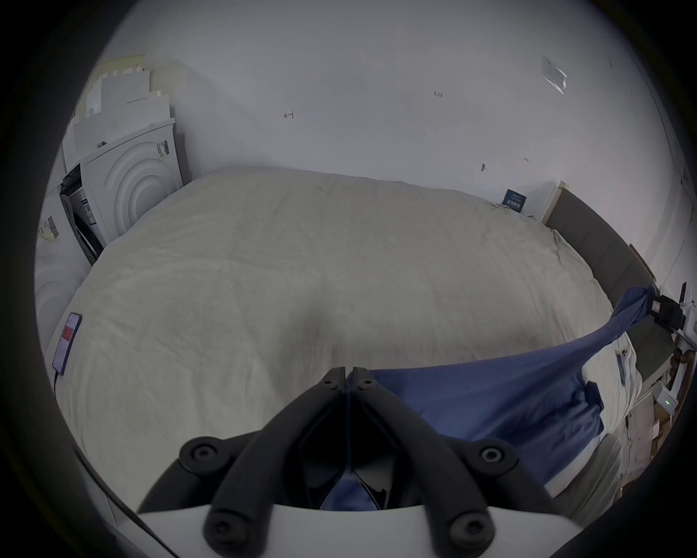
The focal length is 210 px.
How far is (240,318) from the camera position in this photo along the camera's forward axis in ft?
0.96

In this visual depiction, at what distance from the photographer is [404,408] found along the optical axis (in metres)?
0.07

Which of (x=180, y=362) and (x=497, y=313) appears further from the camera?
(x=497, y=313)

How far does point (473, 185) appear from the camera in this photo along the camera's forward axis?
90.1 centimetres

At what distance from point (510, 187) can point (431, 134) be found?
579mm

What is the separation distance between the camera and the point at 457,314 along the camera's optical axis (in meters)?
0.35

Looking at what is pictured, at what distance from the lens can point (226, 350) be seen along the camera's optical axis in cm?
25.3

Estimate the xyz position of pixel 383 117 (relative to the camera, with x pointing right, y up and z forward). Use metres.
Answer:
(0.153, 0.714, 0.720)

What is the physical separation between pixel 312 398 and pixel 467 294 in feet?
1.34

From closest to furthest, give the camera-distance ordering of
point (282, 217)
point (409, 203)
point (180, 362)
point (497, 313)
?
point (180, 362) → point (497, 313) → point (282, 217) → point (409, 203)

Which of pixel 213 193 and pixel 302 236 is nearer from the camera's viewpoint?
pixel 302 236

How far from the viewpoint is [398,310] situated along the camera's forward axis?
0.34 meters

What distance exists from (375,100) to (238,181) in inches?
26.62

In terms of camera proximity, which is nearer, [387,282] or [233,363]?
[233,363]

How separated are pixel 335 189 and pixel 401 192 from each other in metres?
0.27

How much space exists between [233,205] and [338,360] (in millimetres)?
547

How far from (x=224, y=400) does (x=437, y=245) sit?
0.55m

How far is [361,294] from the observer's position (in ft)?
1.17

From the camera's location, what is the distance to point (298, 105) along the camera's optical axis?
0.68 m

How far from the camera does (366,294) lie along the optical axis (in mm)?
358

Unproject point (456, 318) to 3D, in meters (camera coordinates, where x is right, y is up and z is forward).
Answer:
(0.198, -0.071, 0.343)

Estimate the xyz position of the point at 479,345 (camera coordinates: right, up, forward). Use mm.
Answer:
(231, -117, 306)

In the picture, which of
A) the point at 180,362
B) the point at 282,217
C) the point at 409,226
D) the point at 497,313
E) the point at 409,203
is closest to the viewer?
the point at 180,362
